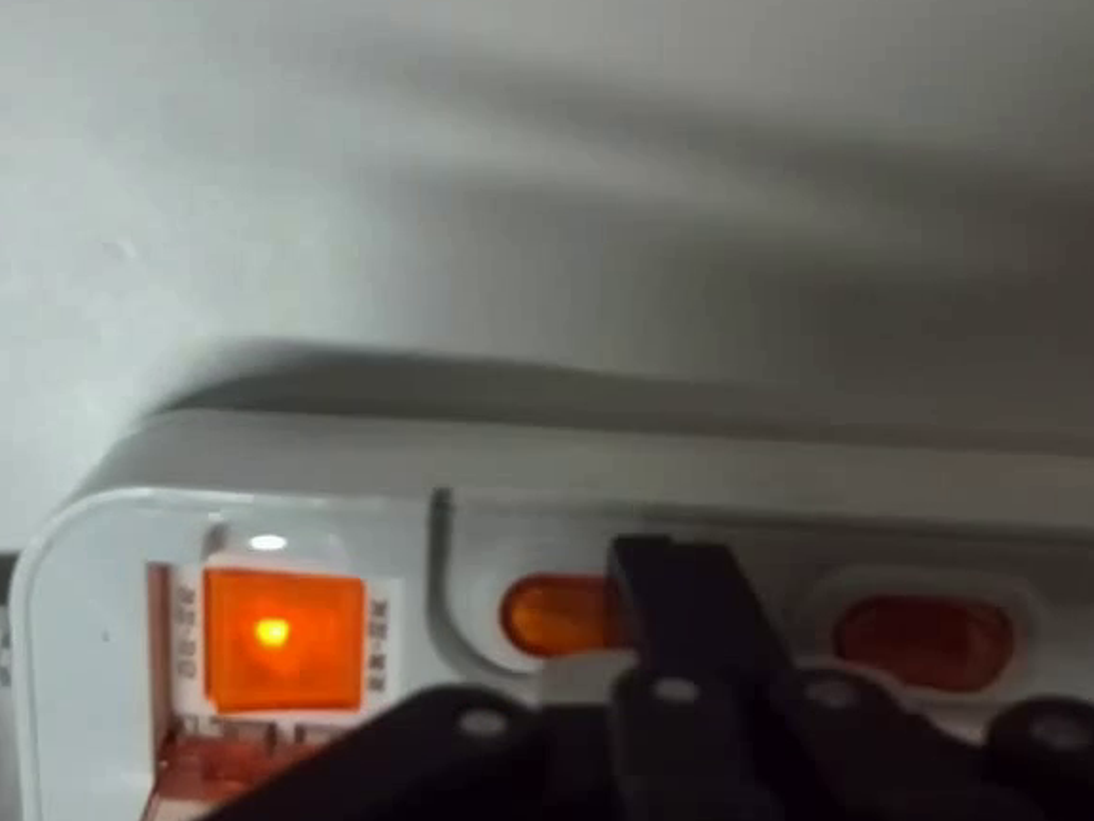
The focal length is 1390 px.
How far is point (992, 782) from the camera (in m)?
0.12
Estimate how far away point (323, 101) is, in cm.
19.4
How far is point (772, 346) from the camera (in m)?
0.20
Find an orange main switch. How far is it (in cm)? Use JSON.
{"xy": [281, 617], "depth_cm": 17.8}
